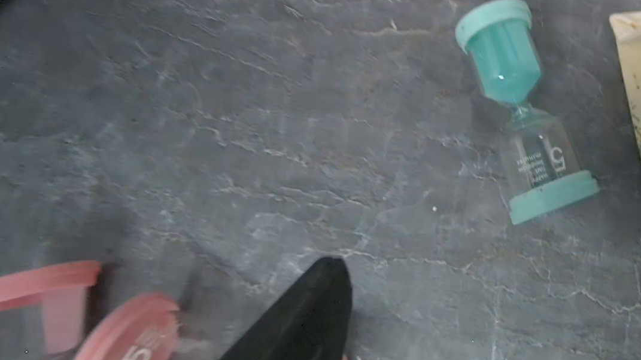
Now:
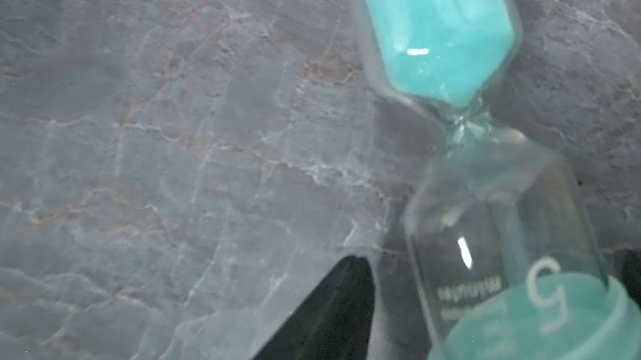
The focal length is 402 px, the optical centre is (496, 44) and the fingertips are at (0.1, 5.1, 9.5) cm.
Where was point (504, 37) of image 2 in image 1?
[537, 73]
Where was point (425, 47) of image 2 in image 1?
[504, 75]
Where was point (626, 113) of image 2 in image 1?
[592, 112]
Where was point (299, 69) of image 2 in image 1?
[433, 92]
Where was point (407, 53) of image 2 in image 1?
[498, 77]
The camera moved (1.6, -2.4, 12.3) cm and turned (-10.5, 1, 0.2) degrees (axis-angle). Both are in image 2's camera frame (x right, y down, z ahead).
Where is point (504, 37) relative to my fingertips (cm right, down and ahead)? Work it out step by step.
Match in image 1: (537, 73)
Lens distortion: small, but non-square pixels can throw off triangulation
Estimated depth: about 9.2 cm
Right of the camera = (x - centre x) * depth / focal length = (504 - 496) * 9.2 / 402 = 0.2 cm
Down from the camera = (y - centre y) * depth / focal length = (37 - 44) * 9.2 / 402 = -0.2 cm
From the fingertips = (right, down, depth) - fingertips = (0.2, -0.2, 9.2) - (0.1, 5.1, 9.5) = (0.1, -5.3, -0.3) cm
Between the fingers? no
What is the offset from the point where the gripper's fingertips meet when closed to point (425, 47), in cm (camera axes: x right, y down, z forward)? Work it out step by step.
Match in image 1: (504, 75)
Lens distortion: small
Corrected for the turn = (504, 75) rotated by (10.5, -1, -0.2) degrees = (497, 1)
Parallax in x = 497 - 425 = 72 px
Pixels from centre = 497 - 496 = 1 px
Depth = (focal length * move right - pixels from centre * move ahead) / parallax = (402 * 1.6 - 1 * 12.3) / 72 = (643.2 - 12.3) / 72 = 630.9 / 72 = 8.8 cm
Right of the camera = (x - centre x) * depth / focal length = (425 - 496) * 8.8 / 402 = -1.6 cm
Down from the camera = (y - centre y) * depth / focal length = (47 - 44) * 8.8 / 402 = 0.1 cm
From the fingertips = (right, down, depth) - fingertips = (-1.6, 0.1, 8.8) - (0.1, 5.1, 9.5) = (-1.7, -5.0, -0.7) cm
Between the fingers? no
